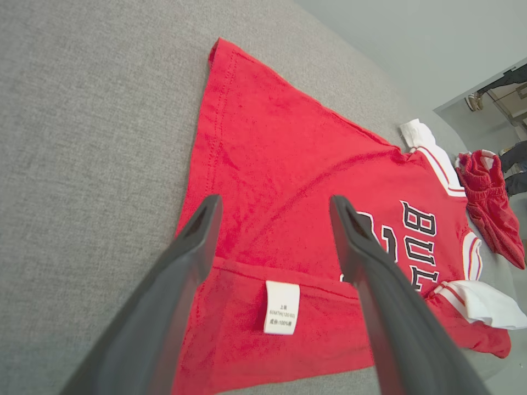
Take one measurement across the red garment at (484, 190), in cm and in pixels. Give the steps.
True span ≈ 17.5 cm
Opposite edges: (473, 152), (505, 257)
Span in pixels = √((505 − 473)² + (257 − 152)²) = 110 px
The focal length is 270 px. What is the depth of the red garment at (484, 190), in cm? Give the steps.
Distance from the camera = focal length × true span ÷ span in pixels = 270 × 17.5 ÷ 110 = 43.0 cm
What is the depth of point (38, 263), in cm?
12.0
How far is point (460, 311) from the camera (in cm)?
26.7
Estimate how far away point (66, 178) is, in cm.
13.2
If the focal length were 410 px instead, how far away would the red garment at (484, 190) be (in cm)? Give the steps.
Distance from the camera = focal length × true span ÷ span in pixels = 410 × 17.5 ÷ 110 = 65.2 cm
